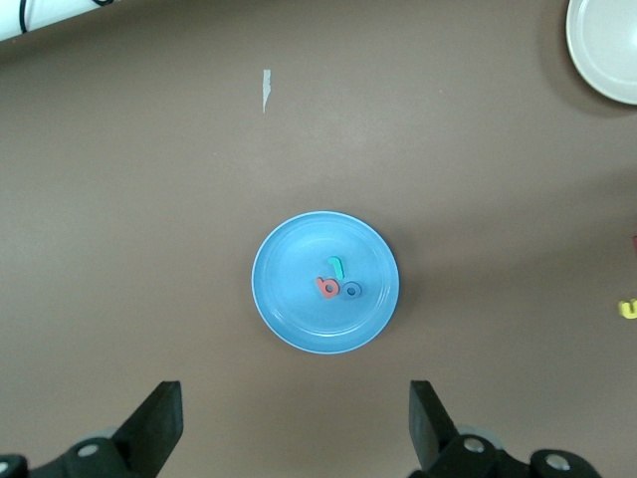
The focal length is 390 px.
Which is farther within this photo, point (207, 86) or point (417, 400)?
point (207, 86)

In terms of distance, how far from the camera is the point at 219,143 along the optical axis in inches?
20.50

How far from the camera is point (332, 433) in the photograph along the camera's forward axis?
575mm

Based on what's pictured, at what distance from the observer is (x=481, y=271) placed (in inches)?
20.38

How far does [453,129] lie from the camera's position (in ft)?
1.613

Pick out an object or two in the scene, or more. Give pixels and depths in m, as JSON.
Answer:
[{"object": "blue plate", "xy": [288, 320], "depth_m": 0.540}]

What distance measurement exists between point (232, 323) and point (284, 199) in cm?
19.5

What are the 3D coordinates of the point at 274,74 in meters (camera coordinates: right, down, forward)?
(-0.062, -0.220, 0.500)

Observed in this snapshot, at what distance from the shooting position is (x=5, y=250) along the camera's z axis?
57.4 centimetres

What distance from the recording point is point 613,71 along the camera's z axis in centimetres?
45.6

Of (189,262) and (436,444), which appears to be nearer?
(436,444)

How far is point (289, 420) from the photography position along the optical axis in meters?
0.578

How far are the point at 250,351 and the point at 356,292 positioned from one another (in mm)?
182

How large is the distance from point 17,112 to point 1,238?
18.7cm

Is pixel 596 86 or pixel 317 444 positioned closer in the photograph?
pixel 596 86

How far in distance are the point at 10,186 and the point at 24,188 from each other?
0.070 ft

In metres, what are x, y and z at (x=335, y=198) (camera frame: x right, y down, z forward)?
(0.019, -0.060, 0.519)

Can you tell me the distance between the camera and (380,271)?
1.703 feet
